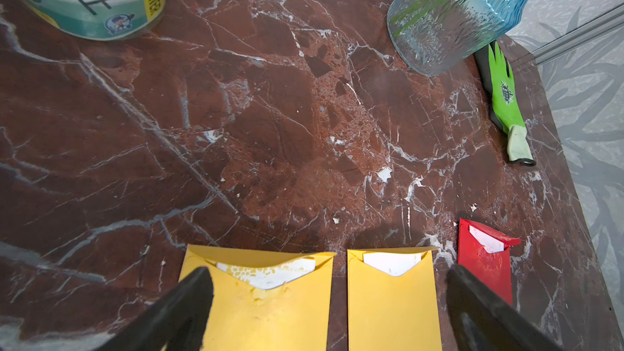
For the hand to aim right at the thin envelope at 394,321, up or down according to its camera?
down
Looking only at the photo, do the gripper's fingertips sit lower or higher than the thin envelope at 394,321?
higher
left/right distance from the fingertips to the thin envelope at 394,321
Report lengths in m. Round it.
right by 0.06
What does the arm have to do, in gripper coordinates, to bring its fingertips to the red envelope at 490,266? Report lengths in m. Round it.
right by 0.20 / down by 0.17 / forward by 0.14
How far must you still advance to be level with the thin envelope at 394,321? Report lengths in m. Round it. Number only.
0.06
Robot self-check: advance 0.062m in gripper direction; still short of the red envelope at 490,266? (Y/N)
Y
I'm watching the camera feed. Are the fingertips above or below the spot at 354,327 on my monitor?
above
